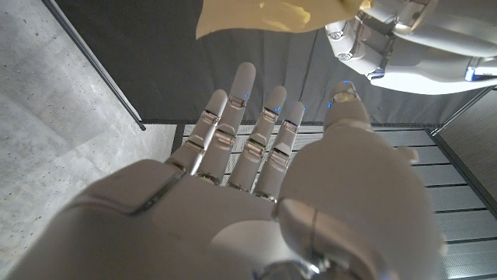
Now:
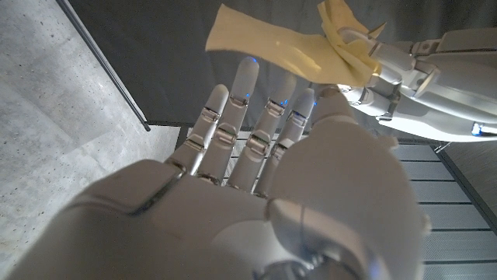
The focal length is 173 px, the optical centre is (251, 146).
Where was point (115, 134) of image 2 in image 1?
[110, 135]
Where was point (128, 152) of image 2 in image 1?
[124, 153]
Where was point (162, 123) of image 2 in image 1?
[158, 121]
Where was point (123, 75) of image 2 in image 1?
[114, 73]
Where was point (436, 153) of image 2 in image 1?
[431, 137]
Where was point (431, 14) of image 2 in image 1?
out of view
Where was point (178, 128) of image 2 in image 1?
[175, 126]
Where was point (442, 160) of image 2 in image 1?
[437, 144]
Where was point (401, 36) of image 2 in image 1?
hidden
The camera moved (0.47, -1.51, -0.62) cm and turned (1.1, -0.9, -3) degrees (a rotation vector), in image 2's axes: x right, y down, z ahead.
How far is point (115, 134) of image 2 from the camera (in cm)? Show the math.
Match in image 1: (110, 135)
Lens distortion: small
Without the rotation = (110, 135) rotated by (-1.1, 0.9, 3) degrees = (115, 131)
Shift in y = 131 − 134 = -3 px, too small to triangulate
Estimated depth ≈ 82.2 cm
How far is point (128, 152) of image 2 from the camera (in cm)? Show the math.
Match in image 1: (124, 153)
Lens distortion: small
Without the rotation = (124, 153) rotated by (-1.1, 0.9, 3) degrees = (128, 150)
Shift in y = 150 − 152 = -2 px, too small to triangulate
Estimated depth ≈ 92.2 cm
